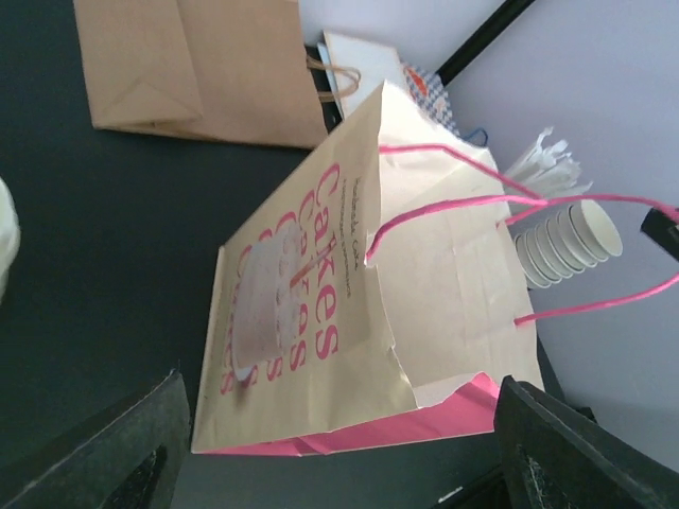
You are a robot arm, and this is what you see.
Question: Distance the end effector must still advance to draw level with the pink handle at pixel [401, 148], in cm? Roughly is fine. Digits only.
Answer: 23

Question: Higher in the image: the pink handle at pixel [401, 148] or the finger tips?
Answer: the pink handle at pixel [401, 148]

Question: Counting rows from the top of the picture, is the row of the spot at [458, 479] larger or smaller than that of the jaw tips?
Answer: larger

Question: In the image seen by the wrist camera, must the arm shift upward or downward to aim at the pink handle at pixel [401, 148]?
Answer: up

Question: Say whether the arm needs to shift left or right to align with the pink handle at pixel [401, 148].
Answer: right

